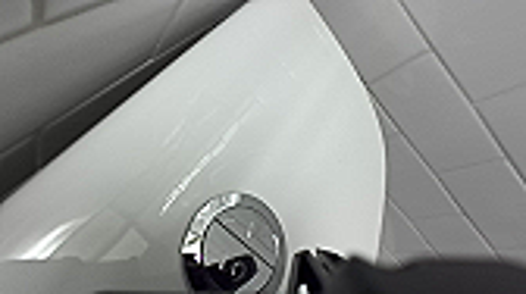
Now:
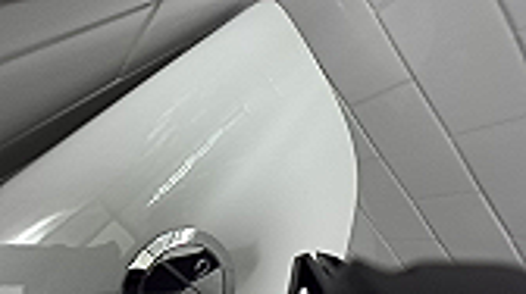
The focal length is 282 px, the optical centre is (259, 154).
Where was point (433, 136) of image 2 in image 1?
[454, 105]
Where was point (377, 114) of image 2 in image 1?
[395, 88]
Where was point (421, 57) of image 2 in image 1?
[438, 26]
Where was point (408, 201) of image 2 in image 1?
[430, 174]
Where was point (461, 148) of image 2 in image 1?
[484, 114]
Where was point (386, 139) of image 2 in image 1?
[406, 113]
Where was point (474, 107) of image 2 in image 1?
[495, 71]
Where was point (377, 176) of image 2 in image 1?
[398, 153]
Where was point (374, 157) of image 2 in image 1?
[394, 133]
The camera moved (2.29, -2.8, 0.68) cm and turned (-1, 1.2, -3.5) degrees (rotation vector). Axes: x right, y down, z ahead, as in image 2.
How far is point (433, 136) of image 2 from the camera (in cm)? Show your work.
In image 1: (454, 105)
Lens distortion: small
With the camera's turn undone = (454, 105) rotated by (1, -1.2, 3.5) degrees = (449, 112)
Parallax in y = 112 - 136 = -24 px
Pixels from centre = 112 - 154 = -42 px
Depth = (focal length × move down - pixels from centre × move ahead) / parallax = (282 × (-2.8) - (-42) × 0.68) / (-24) = (-789.6 - (-28.56)) / (-24) = -761.04 / (-24) = 31.7 cm
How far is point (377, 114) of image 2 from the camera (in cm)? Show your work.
In image 1: (395, 88)
Lens distortion: small
With the camera's turn undone = (395, 88) rotated by (1, -1.2, 3.5) degrees = (392, 92)
Parallax in y = 92 - 114 = -22 px
Pixels from centre = 92 - 154 = -62 px
Depth = (focal length × move down - pixels from centre × move ahead) / parallax = (282 × (-2.8) - (-62) × 0.68) / (-22) = (-789.6 - (-42.16)) / (-22) = -747.44 / (-22) = 34.0 cm
